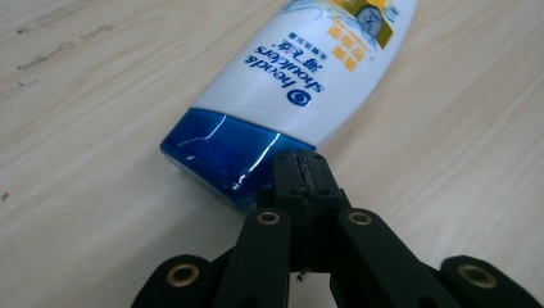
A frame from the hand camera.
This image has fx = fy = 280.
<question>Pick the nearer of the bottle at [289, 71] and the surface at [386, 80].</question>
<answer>bottle at [289, 71]</answer>
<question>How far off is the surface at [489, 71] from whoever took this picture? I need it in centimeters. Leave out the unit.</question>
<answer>16.7</answer>
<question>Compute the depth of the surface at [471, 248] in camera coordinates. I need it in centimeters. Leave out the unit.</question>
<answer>13.1</answer>
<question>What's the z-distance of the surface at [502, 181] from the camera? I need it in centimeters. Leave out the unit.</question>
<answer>14.3</answer>
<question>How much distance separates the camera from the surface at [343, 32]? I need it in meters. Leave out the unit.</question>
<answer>0.133</answer>
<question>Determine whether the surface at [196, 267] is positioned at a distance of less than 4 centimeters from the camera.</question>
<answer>no</answer>
